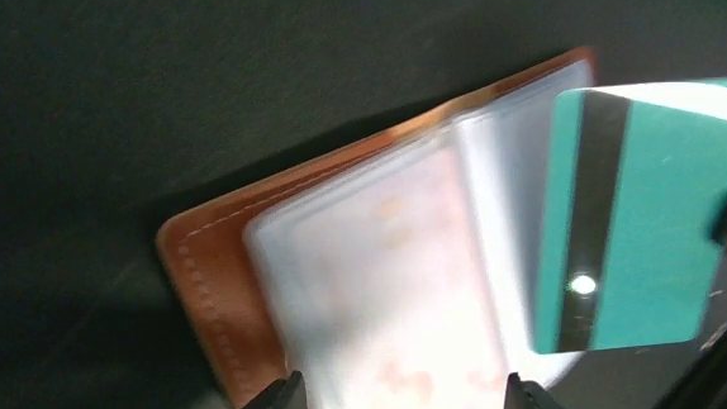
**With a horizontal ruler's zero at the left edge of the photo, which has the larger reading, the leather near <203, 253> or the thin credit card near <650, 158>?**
the thin credit card

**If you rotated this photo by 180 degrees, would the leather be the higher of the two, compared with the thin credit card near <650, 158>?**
yes

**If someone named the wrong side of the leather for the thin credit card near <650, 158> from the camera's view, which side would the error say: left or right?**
left

